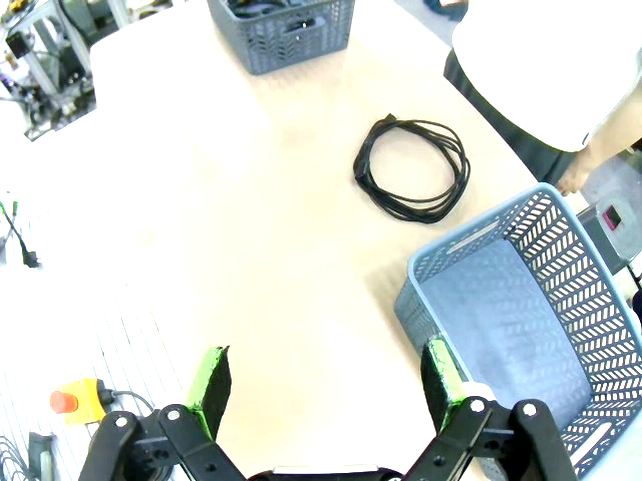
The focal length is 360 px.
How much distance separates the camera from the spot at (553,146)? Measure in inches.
around 20.8 in
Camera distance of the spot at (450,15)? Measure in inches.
around 88.4 in
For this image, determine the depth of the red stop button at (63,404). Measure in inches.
around 16.3 in
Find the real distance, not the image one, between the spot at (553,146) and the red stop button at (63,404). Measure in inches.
around 35.5 in
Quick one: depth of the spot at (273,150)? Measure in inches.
around 20.5 in
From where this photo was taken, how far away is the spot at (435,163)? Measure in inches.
around 20.4 in
